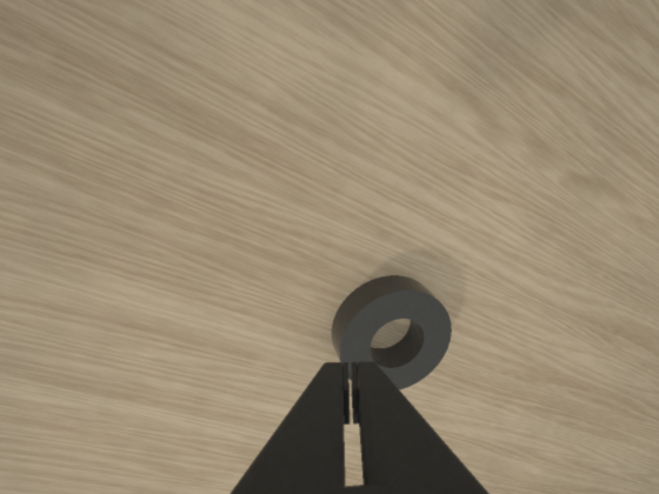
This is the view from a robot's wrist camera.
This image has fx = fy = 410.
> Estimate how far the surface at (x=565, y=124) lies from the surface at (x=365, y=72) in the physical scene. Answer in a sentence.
Going straight from the surface at (x=365, y=72) to the surface at (x=565, y=124) covers 11.9 cm.
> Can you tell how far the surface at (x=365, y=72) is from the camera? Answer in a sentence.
The depth of the surface at (x=365, y=72) is 19.0 cm.
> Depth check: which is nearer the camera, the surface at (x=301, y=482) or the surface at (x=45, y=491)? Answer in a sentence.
Out of the surface at (x=301, y=482) and the surface at (x=45, y=491), closest to the camera is the surface at (x=301, y=482).
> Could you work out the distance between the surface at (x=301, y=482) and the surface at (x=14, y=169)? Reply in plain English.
Straight-line distance, the surface at (x=301, y=482) to the surface at (x=14, y=169): 17.2 cm.
